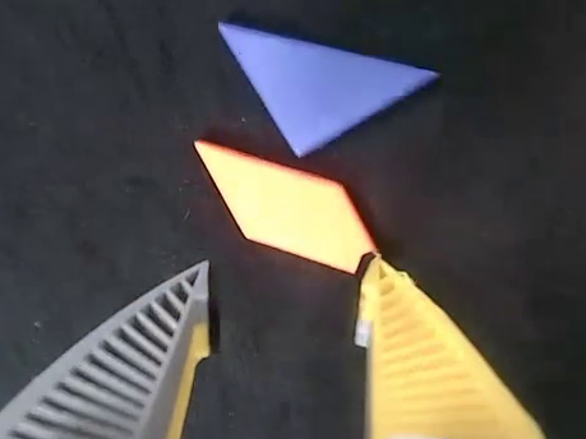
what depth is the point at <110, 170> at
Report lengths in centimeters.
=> 19.4
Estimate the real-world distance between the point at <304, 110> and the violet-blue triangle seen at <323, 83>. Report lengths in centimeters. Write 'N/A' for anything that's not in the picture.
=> 1.0
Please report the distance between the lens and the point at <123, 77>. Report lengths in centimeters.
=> 18.6
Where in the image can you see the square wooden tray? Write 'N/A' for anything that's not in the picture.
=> N/A
